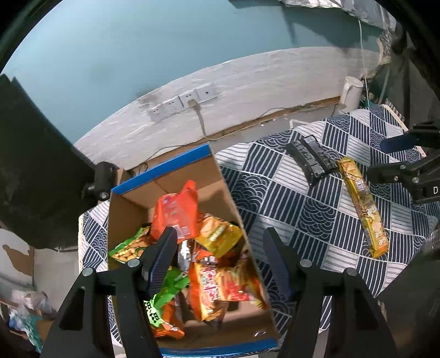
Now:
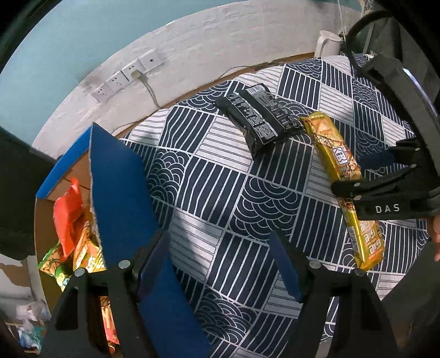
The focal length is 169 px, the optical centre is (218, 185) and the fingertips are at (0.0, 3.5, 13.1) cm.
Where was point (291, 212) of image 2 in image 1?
[330, 220]
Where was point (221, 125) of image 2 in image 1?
[287, 162]
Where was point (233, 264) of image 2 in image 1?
[299, 250]
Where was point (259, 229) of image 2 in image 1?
[313, 229]
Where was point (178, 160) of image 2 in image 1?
[261, 182]
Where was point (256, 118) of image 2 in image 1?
[312, 160]
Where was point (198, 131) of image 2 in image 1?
[273, 164]
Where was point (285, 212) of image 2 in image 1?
[327, 219]
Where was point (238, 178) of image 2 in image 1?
[300, 197]
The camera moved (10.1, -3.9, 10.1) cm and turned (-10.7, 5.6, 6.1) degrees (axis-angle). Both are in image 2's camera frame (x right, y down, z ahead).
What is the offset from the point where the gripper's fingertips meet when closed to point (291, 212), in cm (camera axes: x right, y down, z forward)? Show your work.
In image 1: (330, 220)
Lens distortion: too large to triangulate
Depth ≈ 18.6 cm
Right of the camera ≈ 8.6 cm
Down from the camera ≈ 3.2 cm
From the fingertips = (right, down, depth) - fingertips = (8.6, 3.2, 18.6) - (0.0, 3.5, 13.1) = (8.6, -0.3, 5.5) cm
Would the fingertips close on that exact spot? no
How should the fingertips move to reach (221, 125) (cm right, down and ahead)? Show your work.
In image 1: (287, 162)
Lens distortion: too large to triangulate
Depth ≈ 23.0 cm
Right of the camera ≈ 0.4 cm
Down from the camera ≈ -8.6 cm
From the fingertips = (right, down, depth) - fingertips = (0.4, -8.6, 23.0) - (0.0, 3.5, 13.1) = (0.4, -12.1, 9.9) cm
Would the fingertips close on that exact spot? no
